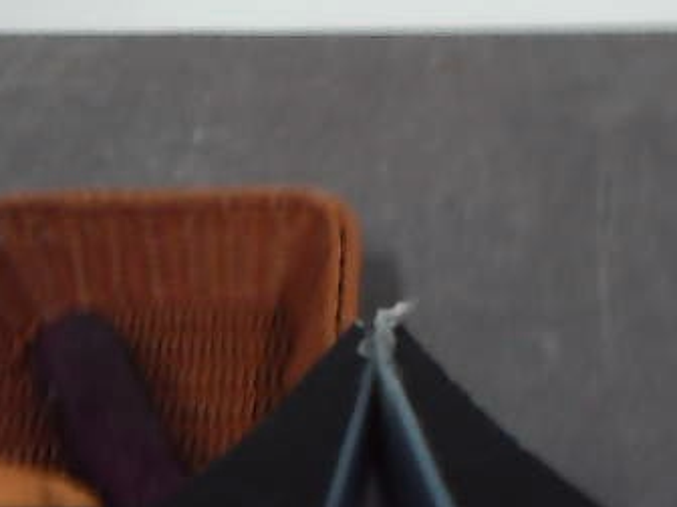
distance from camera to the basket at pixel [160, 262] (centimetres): 46.2
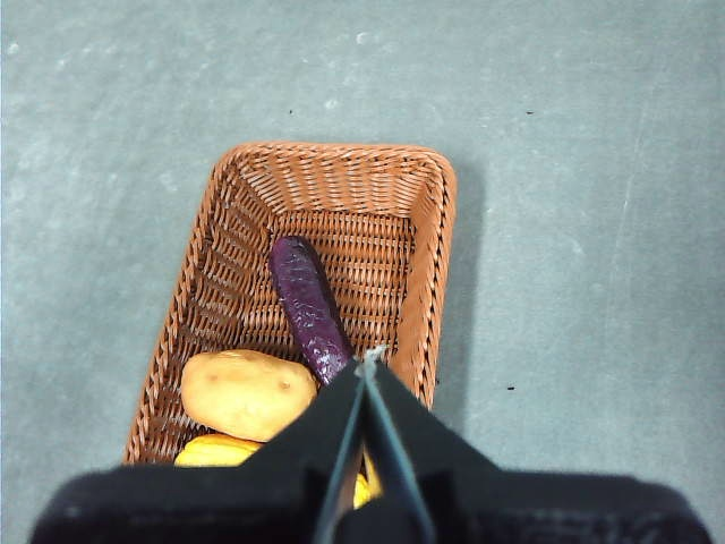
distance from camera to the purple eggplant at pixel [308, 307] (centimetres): 36.4
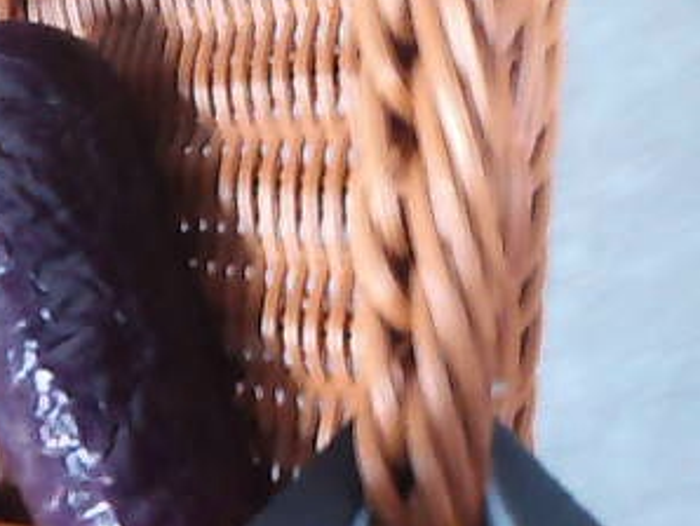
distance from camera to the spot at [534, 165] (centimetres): 15.0
